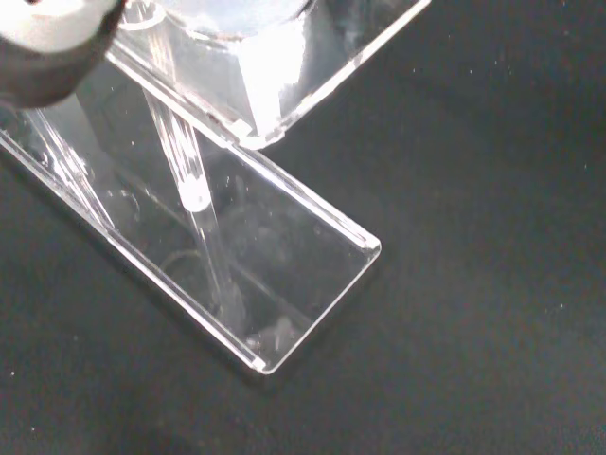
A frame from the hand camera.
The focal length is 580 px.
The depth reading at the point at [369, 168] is 34.9 centimeters.
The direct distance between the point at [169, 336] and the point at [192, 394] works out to 3.3 centimeters.
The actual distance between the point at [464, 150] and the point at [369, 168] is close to 6.0 centimeters.
